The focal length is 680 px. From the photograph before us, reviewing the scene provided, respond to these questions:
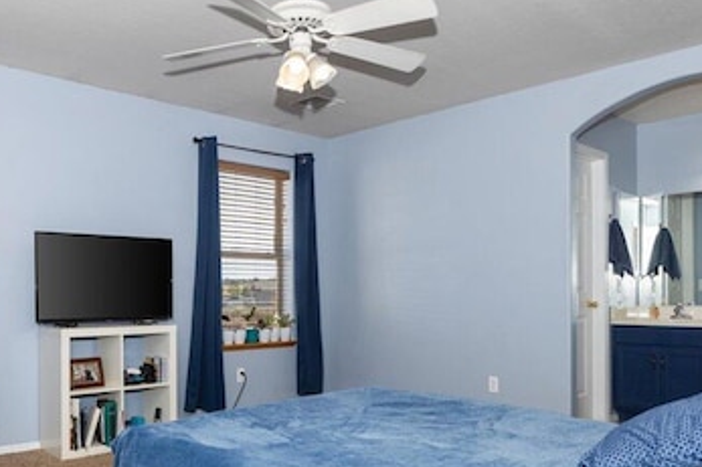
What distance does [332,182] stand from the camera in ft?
21.0

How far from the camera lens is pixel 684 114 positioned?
602 centimetres

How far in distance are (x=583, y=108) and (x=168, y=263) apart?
305 centimetres

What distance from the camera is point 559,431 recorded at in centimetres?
236

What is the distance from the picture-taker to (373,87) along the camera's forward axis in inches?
196

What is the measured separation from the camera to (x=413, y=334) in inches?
223

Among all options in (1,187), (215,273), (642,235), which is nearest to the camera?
(1,187)

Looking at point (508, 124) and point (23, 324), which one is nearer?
point (23, 324)

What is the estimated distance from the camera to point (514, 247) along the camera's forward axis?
511 centimetres

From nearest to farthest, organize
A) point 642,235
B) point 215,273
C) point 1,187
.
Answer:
1. point 1,187
2. point 215,273
3. point 642,235

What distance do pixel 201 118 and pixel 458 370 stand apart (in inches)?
112

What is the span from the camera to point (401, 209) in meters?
5.84

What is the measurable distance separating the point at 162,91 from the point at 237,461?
3604 millimetres

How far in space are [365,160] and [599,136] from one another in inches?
74.0

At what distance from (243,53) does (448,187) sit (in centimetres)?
208

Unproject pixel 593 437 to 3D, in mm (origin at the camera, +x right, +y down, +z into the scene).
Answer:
(788, 676, 2285)

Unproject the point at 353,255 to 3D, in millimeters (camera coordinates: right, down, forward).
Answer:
(0, 211, 6178)

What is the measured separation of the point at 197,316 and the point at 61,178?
1416mm

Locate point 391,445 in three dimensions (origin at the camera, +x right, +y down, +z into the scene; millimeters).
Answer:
(125, 672, 2118)

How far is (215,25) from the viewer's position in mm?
3732

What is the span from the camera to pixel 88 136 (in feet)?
15.4

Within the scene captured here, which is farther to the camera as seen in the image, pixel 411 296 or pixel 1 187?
pixel 411 296

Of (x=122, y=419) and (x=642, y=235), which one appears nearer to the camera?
(x=122, y=419)
